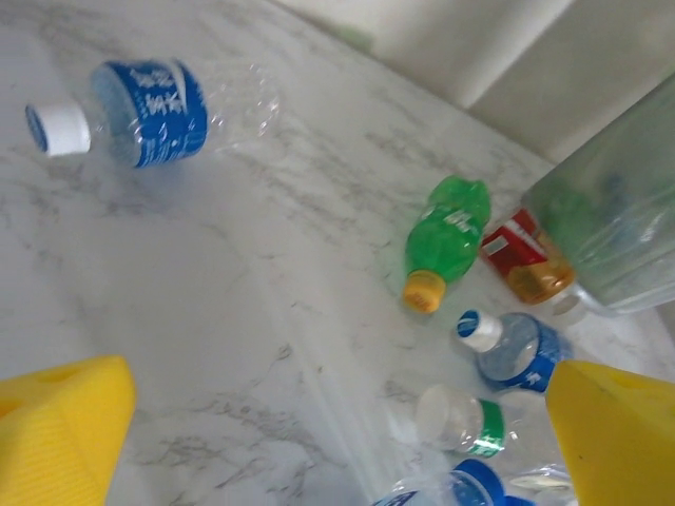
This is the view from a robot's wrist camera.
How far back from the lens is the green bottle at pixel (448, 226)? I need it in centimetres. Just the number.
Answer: 34.3
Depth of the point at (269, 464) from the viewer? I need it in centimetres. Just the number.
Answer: 22.7
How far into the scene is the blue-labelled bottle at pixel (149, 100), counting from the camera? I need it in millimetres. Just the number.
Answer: 233
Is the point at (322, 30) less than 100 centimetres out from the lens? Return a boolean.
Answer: true
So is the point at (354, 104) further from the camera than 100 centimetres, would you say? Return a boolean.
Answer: false
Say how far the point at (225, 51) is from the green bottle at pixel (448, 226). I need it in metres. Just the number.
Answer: 0.267
